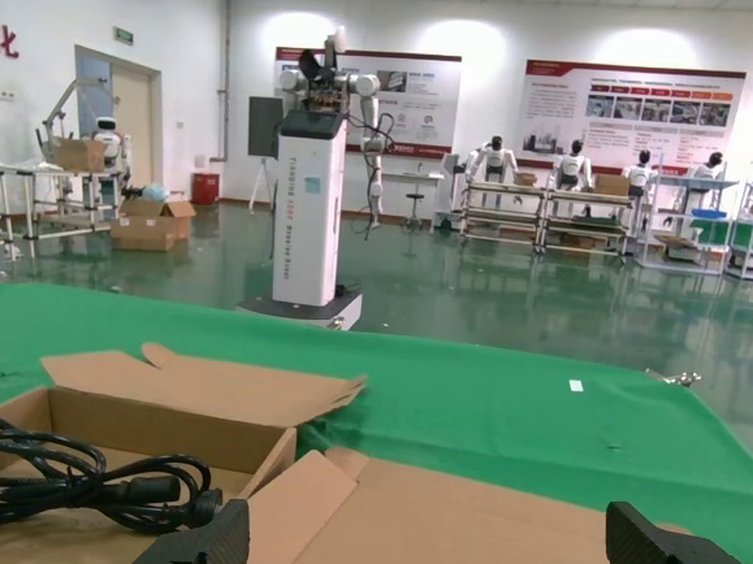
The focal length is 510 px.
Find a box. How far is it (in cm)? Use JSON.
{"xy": [147, 226], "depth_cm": 485.1}
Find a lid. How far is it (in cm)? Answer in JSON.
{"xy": [246, 393], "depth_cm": 57.9}
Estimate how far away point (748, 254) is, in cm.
514.2
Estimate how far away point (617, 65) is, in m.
5.99
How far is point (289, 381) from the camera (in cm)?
64.1
